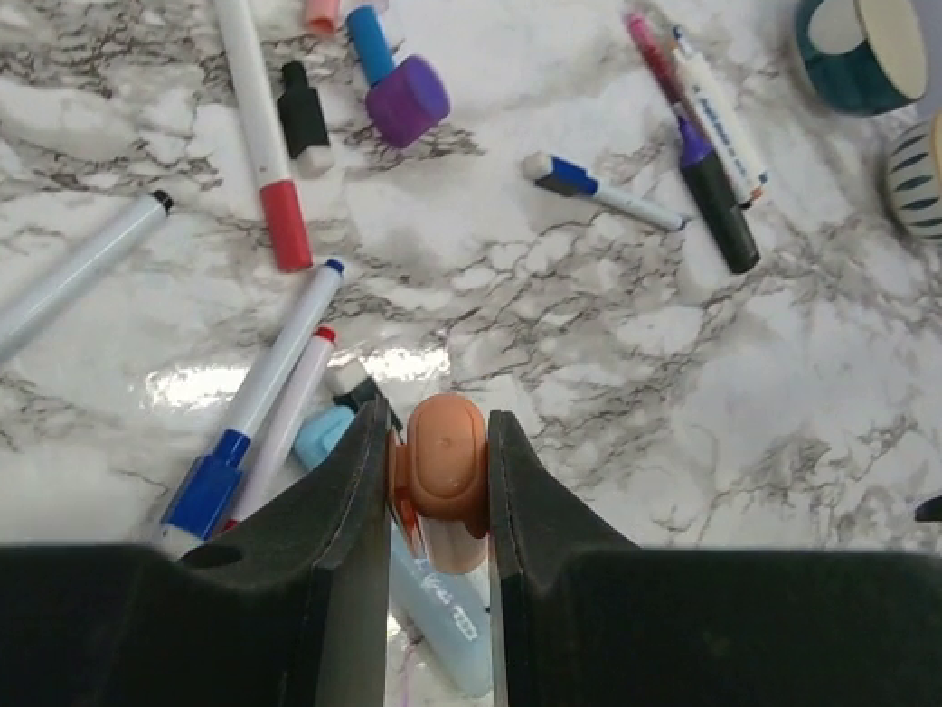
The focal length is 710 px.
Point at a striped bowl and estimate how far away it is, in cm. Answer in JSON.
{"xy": [939, 192], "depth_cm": 53.3}
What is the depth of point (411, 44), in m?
0.305
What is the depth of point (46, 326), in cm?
20.2
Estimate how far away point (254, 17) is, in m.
0.261
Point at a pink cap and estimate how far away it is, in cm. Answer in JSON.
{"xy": [320, 15], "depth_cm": 26.8}
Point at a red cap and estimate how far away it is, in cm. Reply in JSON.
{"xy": [281, 199], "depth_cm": 24.5}
